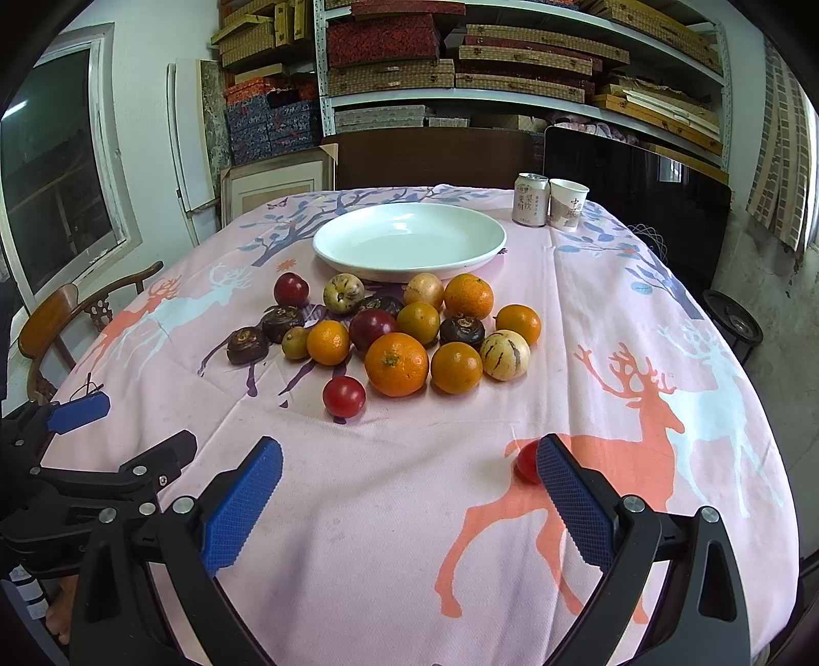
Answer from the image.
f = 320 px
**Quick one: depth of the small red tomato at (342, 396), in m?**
~0.208 meters

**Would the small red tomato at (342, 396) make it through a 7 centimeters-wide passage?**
yes

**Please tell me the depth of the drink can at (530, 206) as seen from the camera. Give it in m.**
~0.476 meters

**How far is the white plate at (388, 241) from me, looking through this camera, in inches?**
~17.3 inches

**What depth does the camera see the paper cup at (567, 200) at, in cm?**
~44.2 centimeters

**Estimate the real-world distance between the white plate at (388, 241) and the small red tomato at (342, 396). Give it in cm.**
~29.9 centimeters

